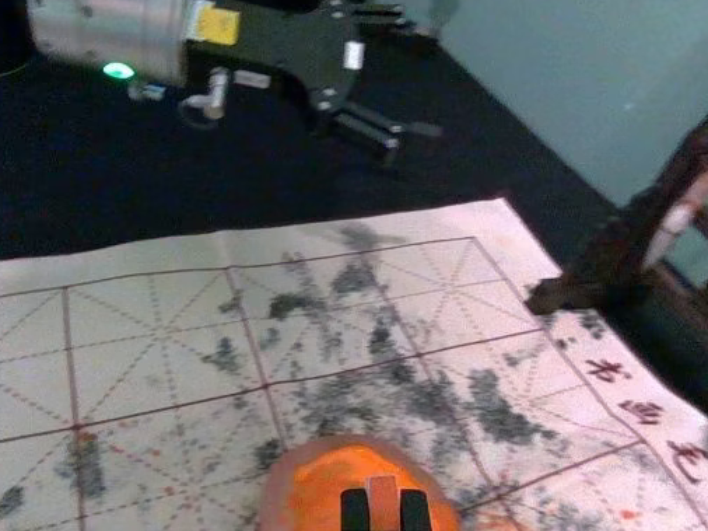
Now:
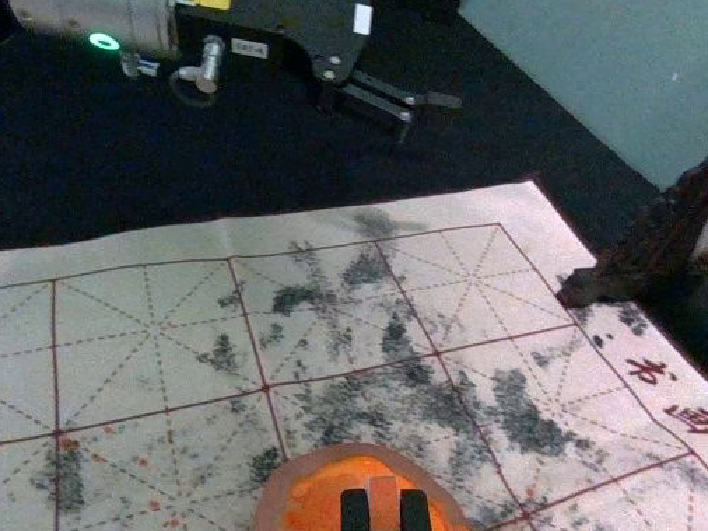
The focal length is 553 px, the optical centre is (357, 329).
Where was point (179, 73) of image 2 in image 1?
[189, 101]
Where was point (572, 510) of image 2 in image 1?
[540, 491]
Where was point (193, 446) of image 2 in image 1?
[201, 438]
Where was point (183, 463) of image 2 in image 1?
[194, 453]
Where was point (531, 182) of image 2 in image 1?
[501, 200]
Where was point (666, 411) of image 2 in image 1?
[621, 405]
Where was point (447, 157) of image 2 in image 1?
[424, 176]
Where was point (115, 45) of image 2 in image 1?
[128, 74]
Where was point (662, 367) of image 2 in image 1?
[618, 367]
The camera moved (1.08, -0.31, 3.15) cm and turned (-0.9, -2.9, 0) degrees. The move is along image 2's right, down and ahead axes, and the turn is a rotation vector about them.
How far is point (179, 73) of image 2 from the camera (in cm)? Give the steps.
In image 1: (189, 101)
Lens distortion: small
With the camera's turn undone = (189, 101) rotated by (0.9, 2.9, 0) degrees = (218, 94)
Parallax in x = 218 - 179 = 39 px
Pixels from centre = 218 - 357 = -139 px
Depth = (focal length × move right - pixels from centre × move ahead) / parallax = (553 × 1.08 - (-139) × 3.15) / 39 = (597.24 - (-437.85)) / 39 = 1035.09 / 39 = 26.5 cm
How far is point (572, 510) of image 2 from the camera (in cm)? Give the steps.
In image 1: (540, 491)
Lens distortion: small
With the camera's turn undone = (540, 491) rotated by (0.9, 2.9, 0) degrees = (571, 484)
Parallax in y = 484 - 510 = -26 px
Pixels from centre = 484 - 329 = 155 px
Depth = (focal length × move down - pixels from centre × move ahead) / parallax = (553 × (-0.31) - 155 × 3.15) / (-26) = (-171.43 - 488.25) / (-26) = -659.68 / (-26) = 25.4 cm
